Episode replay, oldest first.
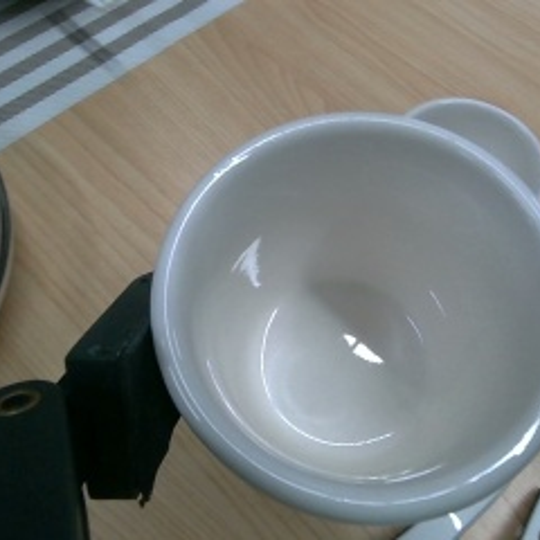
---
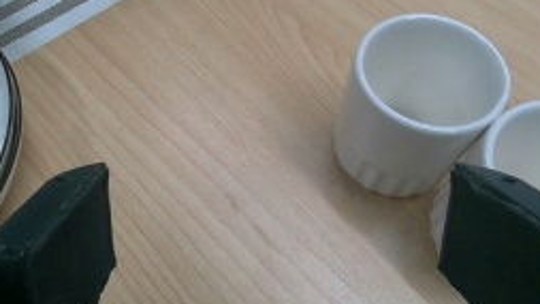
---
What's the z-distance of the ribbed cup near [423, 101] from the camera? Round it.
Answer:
23 centimeters
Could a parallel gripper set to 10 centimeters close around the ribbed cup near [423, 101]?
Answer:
Yes
